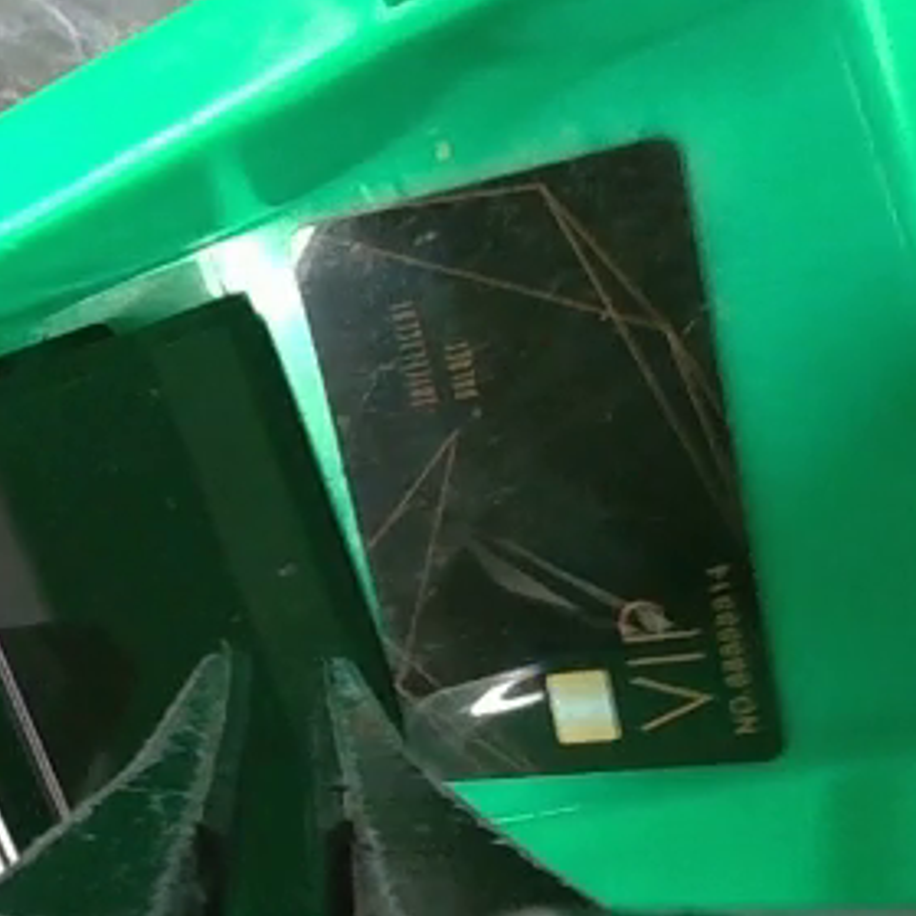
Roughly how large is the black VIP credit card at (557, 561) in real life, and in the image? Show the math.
Actual size ~ 8.2 cm
Edges: (482, 185), (598, 765)
Size in pixels = sqrt((598 - 482)**2 + (765 - 185)**2) = 591 px
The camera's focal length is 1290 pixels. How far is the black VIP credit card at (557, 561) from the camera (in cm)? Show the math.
Depth = focal length * actual size / size in pixels = 1290 * 8.2 / 591 = 17.9 cm
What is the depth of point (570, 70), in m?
0.144
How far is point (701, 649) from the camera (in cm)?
17.2
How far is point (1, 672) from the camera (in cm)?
15.2
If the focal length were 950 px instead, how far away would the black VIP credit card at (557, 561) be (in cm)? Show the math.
Depth = focal length * actual size / size in pixels = 950 * 8.2 / 591 = 13.2 cm
